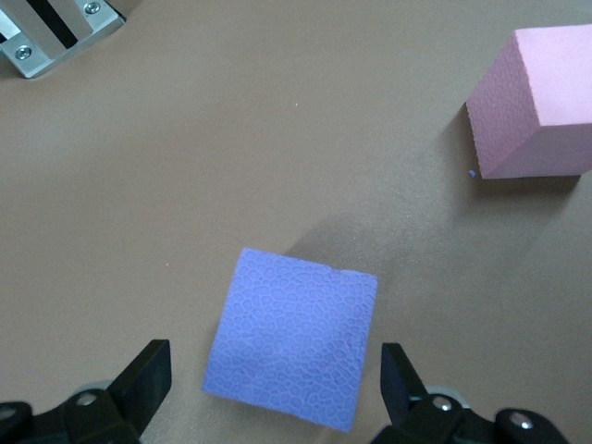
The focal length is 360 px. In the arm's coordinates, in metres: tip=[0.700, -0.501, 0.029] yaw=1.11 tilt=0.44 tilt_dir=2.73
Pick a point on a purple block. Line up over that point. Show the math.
Purple block: at (291, 347)
Spot straight below the gripper: (276, 361)
Error right in the picture: about 0.009 m
Error up in the picture: about 0.005 m
Picture right, in the arm's axes = (cos(yaw), sin(yaw)) = (cos(1.11), sin(1.11)) = (0.445, 0.896)
Picture up, in the arm's axes = (-sin(yaw), cos(yaw)) = (-0.896, 0.445)
Move = error right * picture right + error up * picture up = 0.009 * (0.445, 0.896) + 0.005 * (-0.896, 0.445) = (0.000, 0.010) m
Goal = tip + move = (0.700, -0.501) + (0.000, 0.010) = (0.700, -0.491) m
Distance to move = sqrt(0.000^2 + 0.010^2) = 0.010 m
Lined up already (within 0.02 m)? 0.010 < 0.02, so yes
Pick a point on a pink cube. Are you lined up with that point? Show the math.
Pink cube: at (536, 102)
Spot straight below the gripper: (276, 361)
Error right in the picture: about 0.129 m
Error up in the picture: about 0.116 m
Picture right, in the arm's axes = (cos(yaw), sin(yaw)) = (cos(1.11), sin(1.11)) = (0.445, 0.896)
Picture up, in the arm's axes = (-sin(yaw), cos(yaw)) = (-0.896, 0.445)
Move = error right * picture right + error up * picture up = 0.129 * (0.445, 0.896) + 0.116 * (-0.896, 0.445) = (-0.047, 0.167) m
Goal = tip + move = (0.700, -0.501) + (-0.047, 0.167) = (0.653, -0.334) m
Distance to move = sqrt((-0.047)^2 + 0.167^2) = 0.173 m
Lined up (within 0.02 m)? 0.173 >= 0.02, so no
